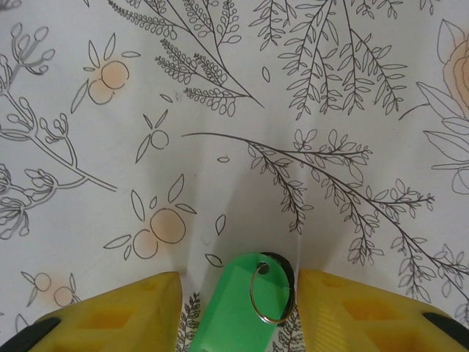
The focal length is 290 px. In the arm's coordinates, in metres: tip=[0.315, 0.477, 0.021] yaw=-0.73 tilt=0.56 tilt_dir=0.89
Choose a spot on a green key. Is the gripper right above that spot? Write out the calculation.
Green key: pixel (233, 319)
Where the gripper would land: (240, 284)
Offset right in the image ≈ -0.003 m
Offset up in the image ≈ -0.009 m
Image right, in the arm's axes = (cos(yaw), sin(yaw)) = (cos(-0.73), sin(-0.73)) = (0.745, -0.667)
Image up, in the arm's axes = (-sin(yaw), cos(yaw)) = (0.667, 0.745)
Move = offset right * image right + offset up * image up = -0.003 * (0.745, -0.667) + (-0.009) * (0.667, 0.745) = (-0.008, -0.005) m
Goal = tip + move = (0.315, 0.477) + (-0.008, -0.005) = (0.307, 0.472) m
Length of the move = sqrt((-0.008)^2 + (-0.005)^2) = 0.009 m
Lined up (within 0.02 m)? 0.009 < 0.02, so yes
